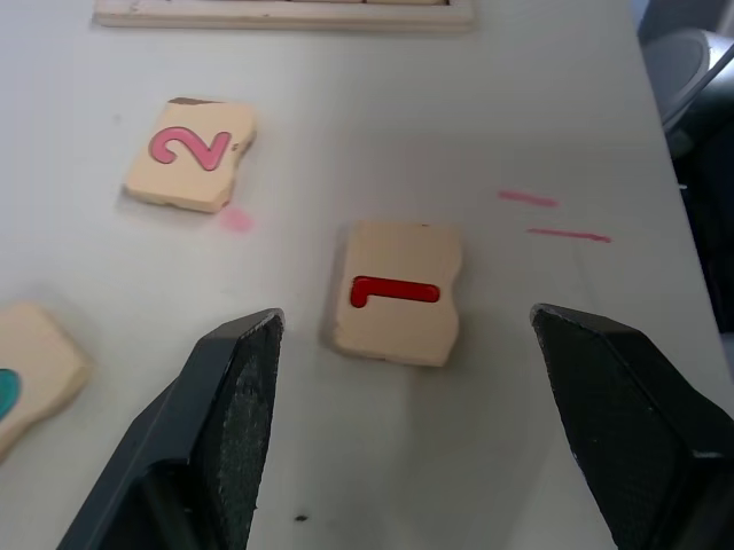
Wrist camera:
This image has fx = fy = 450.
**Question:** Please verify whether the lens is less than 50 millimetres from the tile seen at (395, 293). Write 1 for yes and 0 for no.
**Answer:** 0

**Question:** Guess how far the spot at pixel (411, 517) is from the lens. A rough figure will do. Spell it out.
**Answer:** ninety-one millimetres

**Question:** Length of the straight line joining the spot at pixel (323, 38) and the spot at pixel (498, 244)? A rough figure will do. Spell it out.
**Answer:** ninety-two millimetres

